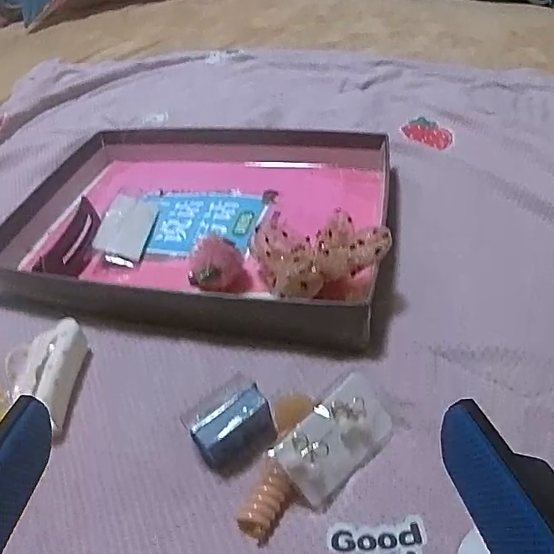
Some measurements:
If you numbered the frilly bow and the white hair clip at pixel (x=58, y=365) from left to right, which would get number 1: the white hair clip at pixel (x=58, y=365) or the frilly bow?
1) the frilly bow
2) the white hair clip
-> 2
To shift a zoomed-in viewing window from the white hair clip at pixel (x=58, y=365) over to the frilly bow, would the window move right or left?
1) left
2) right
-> 2
